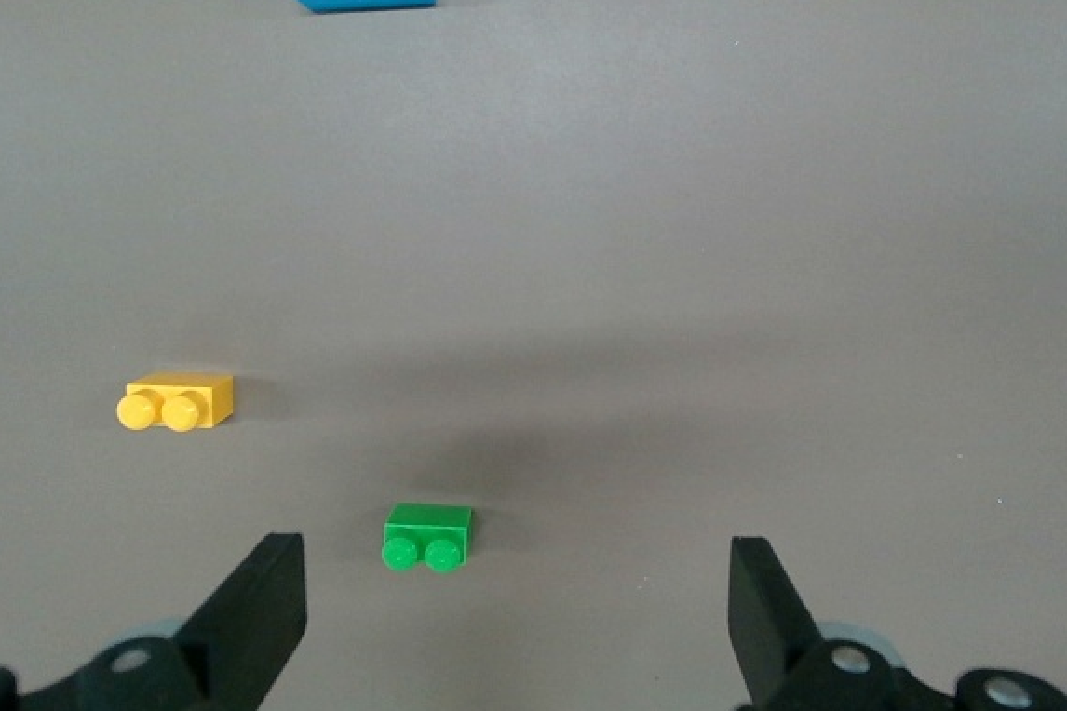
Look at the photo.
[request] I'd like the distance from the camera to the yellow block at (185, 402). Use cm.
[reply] 51.6 centimetres
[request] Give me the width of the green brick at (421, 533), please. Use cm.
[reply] 6.5 centimetres
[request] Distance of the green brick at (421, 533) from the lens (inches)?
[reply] 21.4 inches
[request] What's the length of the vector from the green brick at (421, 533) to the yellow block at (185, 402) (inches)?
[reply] 7.7 inches
